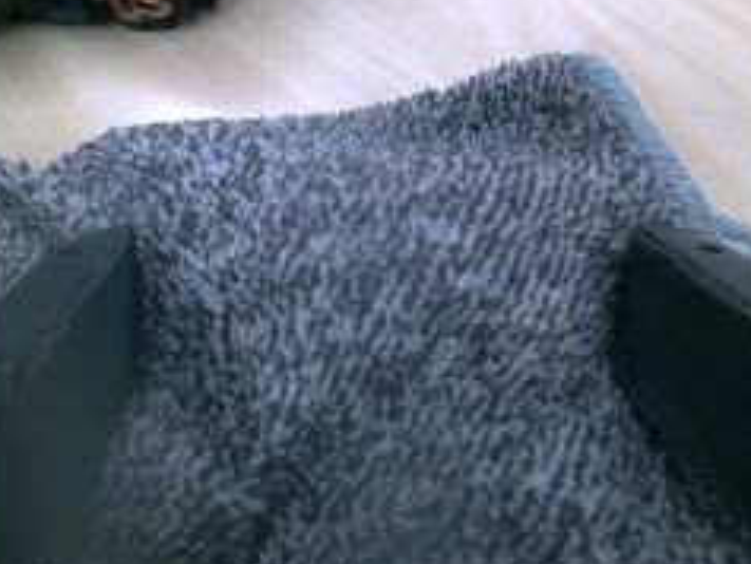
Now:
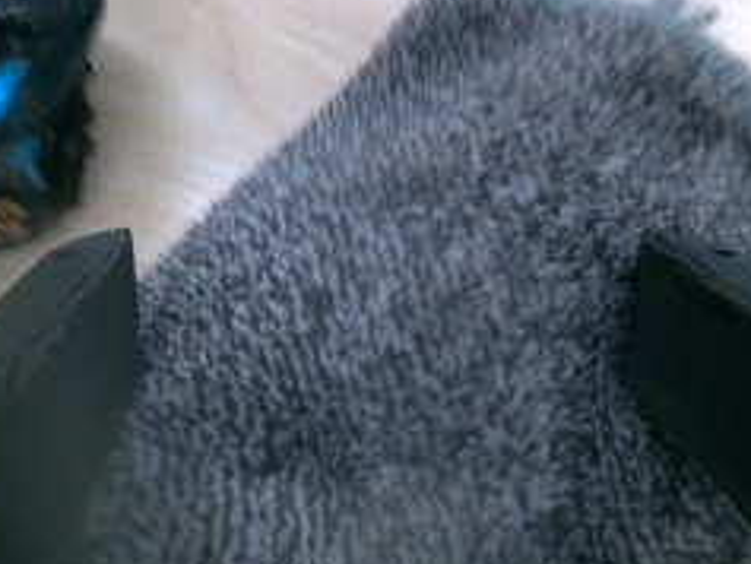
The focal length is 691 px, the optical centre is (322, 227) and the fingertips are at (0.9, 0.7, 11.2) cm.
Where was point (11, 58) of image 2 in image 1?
out of view
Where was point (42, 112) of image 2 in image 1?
out of view
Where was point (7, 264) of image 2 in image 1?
[149, 39]
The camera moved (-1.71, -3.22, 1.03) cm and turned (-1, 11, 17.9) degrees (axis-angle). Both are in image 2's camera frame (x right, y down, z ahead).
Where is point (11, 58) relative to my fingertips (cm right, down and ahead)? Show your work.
Match in image 1: out of view, so can't triangulate
Depth by eye ≈ 12.0 cm
Right of the camera = (x − centre x) × depth / focal length = (11 − 322) × 12.0 / 691 = -5.4 cm
Down from the camera = (y − centre y) × depth / focal length = (58 − 227) × 12.0 / 691 = -2.9 cm
Offset = (right, down, depth) − fingertips = (-5.4, -2.9, 12.0) − (0.9, 0.7, 11.2) = (-6.3, -3.6, 0.8) cm
Would closing now pinch that exact spot? no
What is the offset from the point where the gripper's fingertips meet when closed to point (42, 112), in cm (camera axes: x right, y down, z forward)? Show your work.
Match in image 1: out of view, so can't triangulate
Depth by eye ≈ 11.4 cm
Right of the camera = (x − centre x) × depth / focal length = (42 − 322) × 11.4 / 691 = -4.6 cm
Down from the camera = (y − centre y) × depth / focal length = (112 − 227) × 11.4 / 691 = -1.9 cm
Offset = (right, down, depth) − fingertips = (-4.6, -1.9, 11.4) − (0.9, 0.7, 11.2) = (-5.5, -2.6, 0.2) cm
Would closing now pinch that exact spot? no
